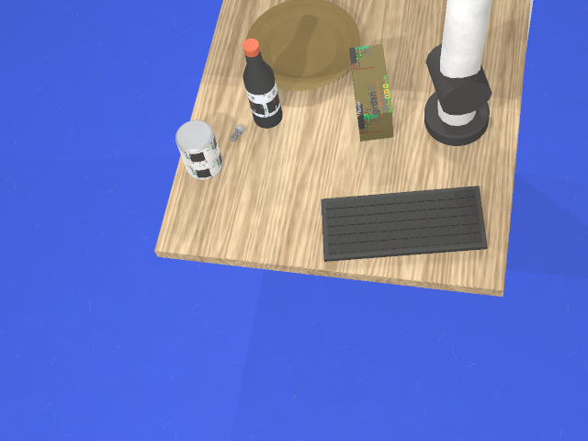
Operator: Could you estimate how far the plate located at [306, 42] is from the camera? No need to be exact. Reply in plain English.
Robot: Around 2.1 m.
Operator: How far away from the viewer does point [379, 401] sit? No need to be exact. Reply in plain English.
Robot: 2.7 m or so.
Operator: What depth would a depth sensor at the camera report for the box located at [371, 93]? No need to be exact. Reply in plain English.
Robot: 1.9 m.
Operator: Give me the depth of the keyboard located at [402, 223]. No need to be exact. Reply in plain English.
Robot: About 1.9 m.
